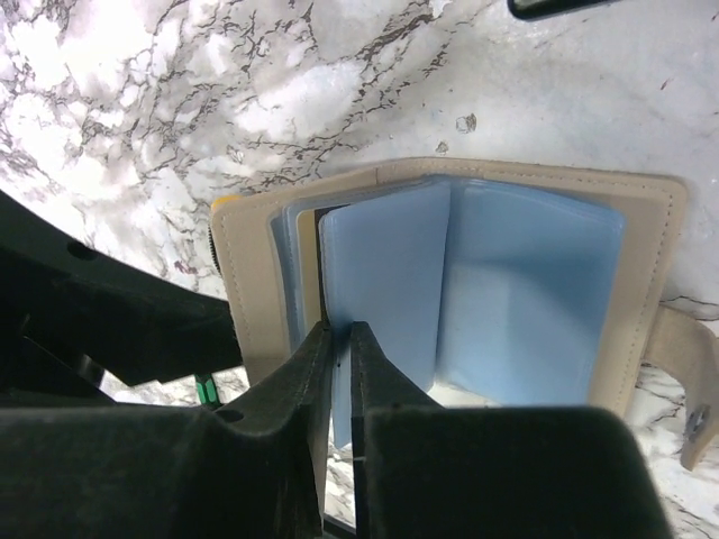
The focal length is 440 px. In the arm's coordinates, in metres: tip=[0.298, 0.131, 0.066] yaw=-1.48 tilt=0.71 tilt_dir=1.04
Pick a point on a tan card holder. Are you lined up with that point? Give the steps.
Tan card holder: pixel (680, 345)
Where the gripper would land, going straight down: (345, 330)
Offset right in the picture ≈ 0.094 m
Offset up in the picture ≈ 0.002 m
Picture right, in the arm's axes = (cos(yaw), sin(yaw)) = (cos(-1.48), sin(-1.48)) = (0.091, -0.996)
Picture up, in the arm's axes = (-sin(yaw), cos(yaw)) = (0.996, 0.091)
Move = offset right · picture right + offset up · picture up = 0.094 · (0.091, -0.996) + 0.002 · (0.996, 0.091) = (0.011, -0.093) m
Target = tip + move = (0.298, 0.131) + (0.011, -0.093) = (0.309, 0.038) m
Length of the move = √(0.011² + (-0.093)²) = 0.094 m
Lined up (within 0.02 m)? 0.094 ≥ 0.02, so no
